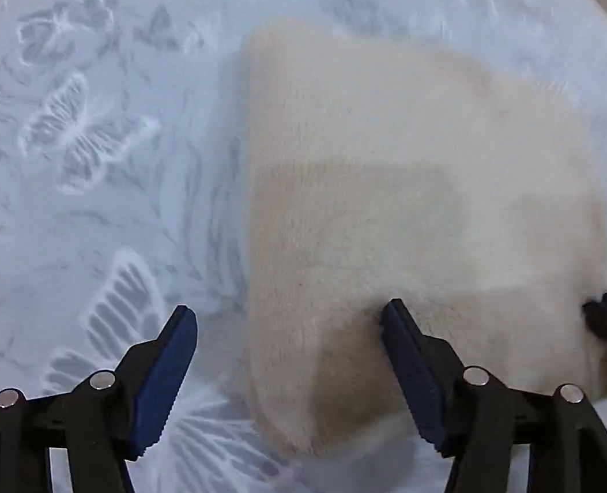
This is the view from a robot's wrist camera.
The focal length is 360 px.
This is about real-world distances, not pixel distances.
**What is the distance between the point at (155,418) and the point at (170,130), measured point to point? Reply in plain English.**
approx 0.193 m

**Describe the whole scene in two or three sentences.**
A beige, soft-looking piece of fabric lies on a pale blue-grey cloth printed with white butterflies. Black gripper fingers with dark blue pads reach in from the bottom of the view. A small black item is partly visible at the right edge.

**What depth would a depth sensor at the camera report for the point at (204,43)? Reply in plain English.**
0.258 m, roughly.

**How far away does the pale blue butterfly bedspread located at (56,164) sit from the point where this was shot? Reply in plain English.**
Estimated at 0.194 m.

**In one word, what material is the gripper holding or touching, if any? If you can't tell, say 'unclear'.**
Fabric

**Can you measure the point at (320,263) to the pale blue butterfly bedspread located at (56,164)? Reply in plain English.**
Estimated: 0.191 m.

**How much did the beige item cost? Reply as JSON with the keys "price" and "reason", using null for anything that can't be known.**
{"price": null, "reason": "The photo doesn't show what the beige item cost."}

